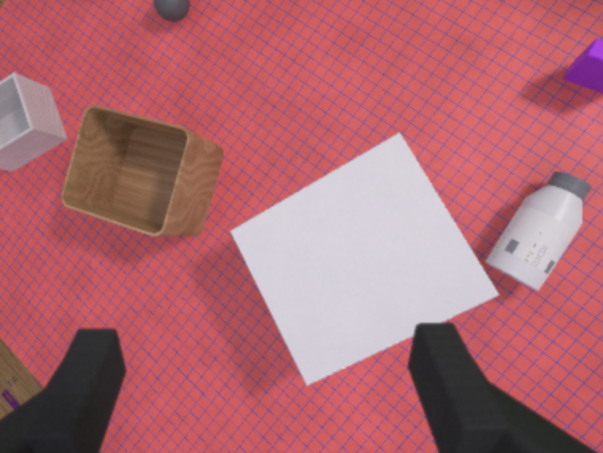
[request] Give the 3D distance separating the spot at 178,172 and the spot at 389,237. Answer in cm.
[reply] 19.5 cm
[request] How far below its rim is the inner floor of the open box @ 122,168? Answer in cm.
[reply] 7.9 cm
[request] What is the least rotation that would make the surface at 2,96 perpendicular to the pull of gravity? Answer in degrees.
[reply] 89°
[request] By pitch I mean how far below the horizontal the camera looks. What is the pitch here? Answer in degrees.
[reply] 77°
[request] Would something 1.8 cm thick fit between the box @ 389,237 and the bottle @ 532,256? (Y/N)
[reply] N
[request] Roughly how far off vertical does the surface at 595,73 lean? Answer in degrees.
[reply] 0°
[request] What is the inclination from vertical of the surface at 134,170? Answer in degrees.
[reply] 90°
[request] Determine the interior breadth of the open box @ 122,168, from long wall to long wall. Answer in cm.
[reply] 10.0 cm
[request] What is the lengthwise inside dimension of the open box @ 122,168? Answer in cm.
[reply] 11.6 cm
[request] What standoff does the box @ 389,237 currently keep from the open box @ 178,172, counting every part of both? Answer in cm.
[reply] 6.5 cm
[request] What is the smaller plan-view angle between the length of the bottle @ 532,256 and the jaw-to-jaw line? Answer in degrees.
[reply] 58°
